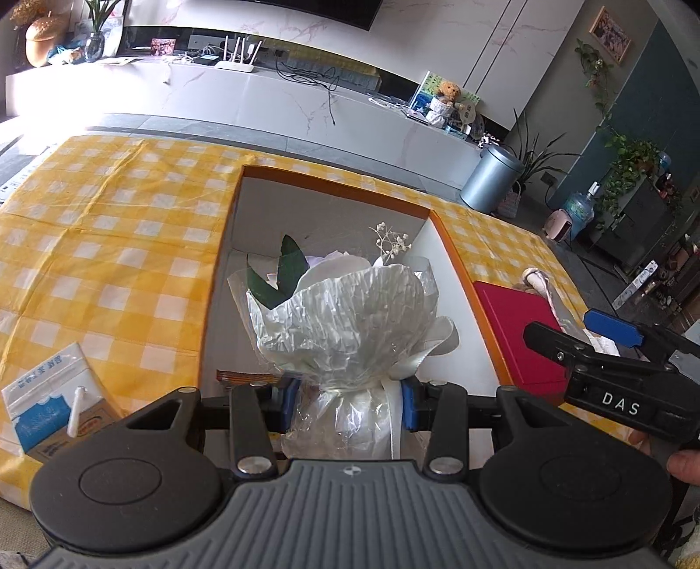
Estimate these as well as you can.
<question>Where in the image can you see an orange-rimmed white box?</question>
<answer>x=336, y=187</answer>
<question>Give me the direct distance from the point at x=404, y=353 to the yellow checked cloth at pixel x=109, y=244.</question>
<answer>0.345 meters.</answer>
<question>Looking at this photo, what's the depth of the point at x=500, y=124?</question>
<answer>1.824 meters.</answer>
<question>From where the camera is, is the point at x=359, y=219 the more distant one compared to the point at x=398, y=530?</question>
<answer>Yes.</answer>
